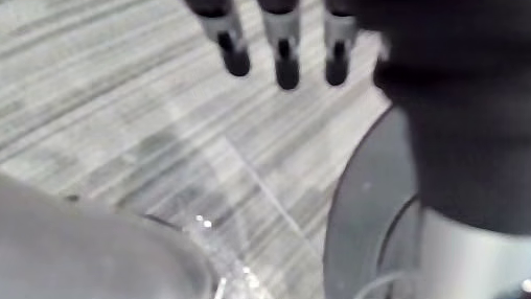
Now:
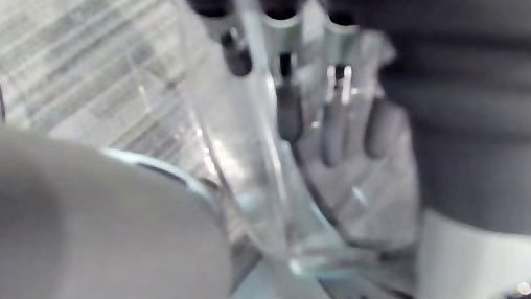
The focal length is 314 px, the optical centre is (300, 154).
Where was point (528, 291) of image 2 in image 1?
on the gripper
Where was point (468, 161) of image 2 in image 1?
on the gripper
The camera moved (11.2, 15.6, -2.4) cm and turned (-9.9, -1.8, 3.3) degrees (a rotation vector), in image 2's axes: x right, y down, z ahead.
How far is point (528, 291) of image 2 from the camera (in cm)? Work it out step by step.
In image 1: it moves with the camera, so can't triangulate
Estimated depth ≈ 6.2 cm
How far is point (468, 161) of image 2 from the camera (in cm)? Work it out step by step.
In image 1: it moves with the camera, so can't triangulate
Estimated depth ≈ 5.3 cm
